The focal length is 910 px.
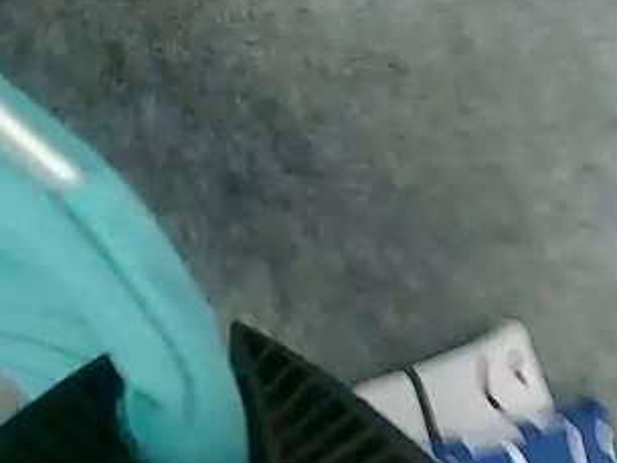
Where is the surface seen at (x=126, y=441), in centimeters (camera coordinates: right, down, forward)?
(-2.2, 2.5, 10.9)

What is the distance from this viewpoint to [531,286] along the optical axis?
32.7cm

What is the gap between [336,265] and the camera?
0.292 metres

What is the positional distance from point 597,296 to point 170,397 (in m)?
0.261

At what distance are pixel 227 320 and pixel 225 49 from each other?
3.22 inches

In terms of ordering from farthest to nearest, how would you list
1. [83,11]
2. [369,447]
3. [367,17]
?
1. [367,17]
2. [83,11]
3. [369,447]

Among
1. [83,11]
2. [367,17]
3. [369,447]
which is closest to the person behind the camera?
[369,447]

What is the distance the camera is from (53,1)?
248 millimetres

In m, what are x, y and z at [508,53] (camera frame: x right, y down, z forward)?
(0.069, -0.062, 0.316)

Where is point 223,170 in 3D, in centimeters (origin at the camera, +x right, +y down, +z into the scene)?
(-2.6, -1.8, 27.3)

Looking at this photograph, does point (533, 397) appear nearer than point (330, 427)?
No

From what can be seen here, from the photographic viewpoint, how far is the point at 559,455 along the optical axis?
0.943 feet

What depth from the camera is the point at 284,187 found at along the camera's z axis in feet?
0.924

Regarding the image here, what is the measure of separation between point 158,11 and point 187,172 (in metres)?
0.048

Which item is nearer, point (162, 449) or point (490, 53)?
point (162, 449)

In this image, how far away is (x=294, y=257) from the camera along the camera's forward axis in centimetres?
28.5

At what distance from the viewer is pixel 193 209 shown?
0.269 meters

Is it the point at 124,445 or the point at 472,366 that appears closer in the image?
the point at 124,445

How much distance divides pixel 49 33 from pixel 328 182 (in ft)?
0.316

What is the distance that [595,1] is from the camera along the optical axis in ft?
1.087

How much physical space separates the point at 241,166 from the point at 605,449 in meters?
0.146

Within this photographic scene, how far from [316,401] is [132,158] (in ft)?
0.527

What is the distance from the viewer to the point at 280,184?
281 millimetres
